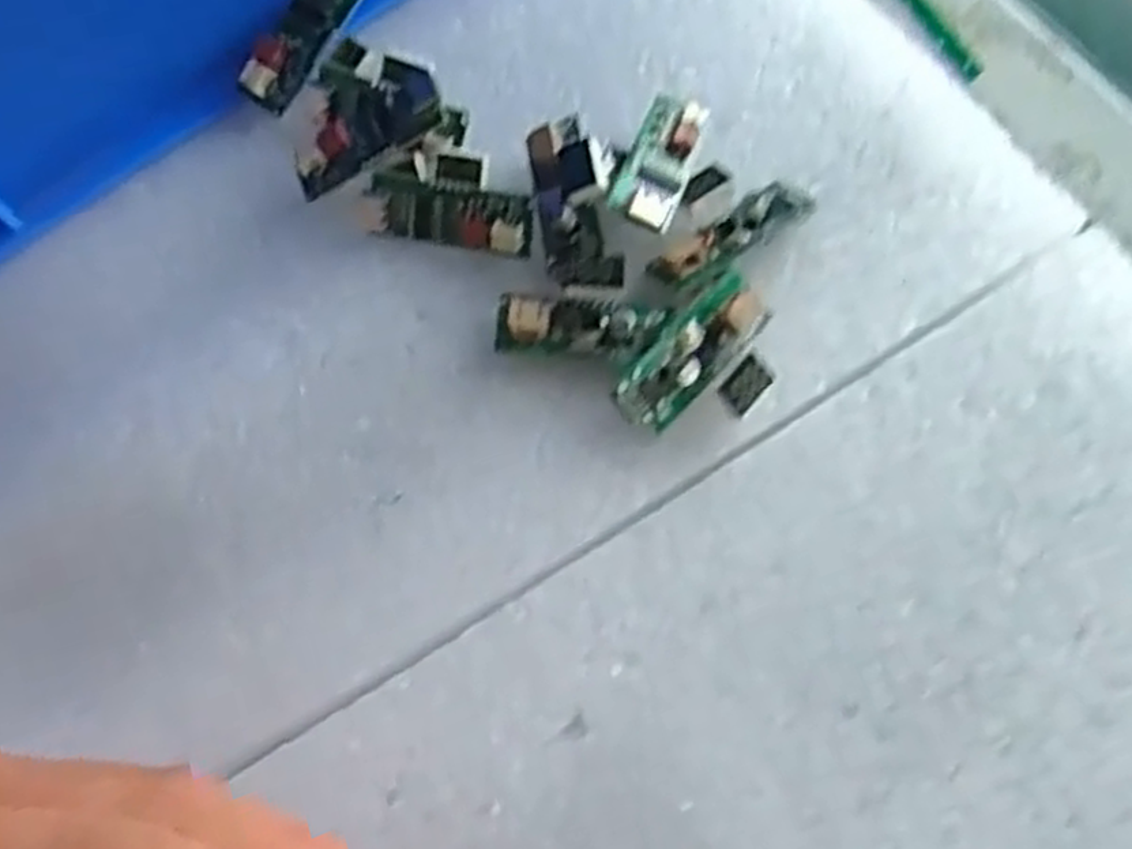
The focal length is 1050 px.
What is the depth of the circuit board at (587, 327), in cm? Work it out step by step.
Edges: (495, 321), (658, 326)
Real size ≈ 3.4 cm
Apparent size = sqrt((658 - 495)^2 + (326 - 321)^2) = 163 px
Depth = focal length * real size / apparent size = 1050 * 3.4 / 163 = 21.9 cm
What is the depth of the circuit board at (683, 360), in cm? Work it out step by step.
Edges: (734, 269), (735, 415)
Real size ≈ 3.0 cm
Apparent size = sqrt((735 - 734)^2 + (415 - 269)^2) = 146 px
Depth = focal length * real size / apparent size = 1050 * 3.0 / 146 = 21.6 cm
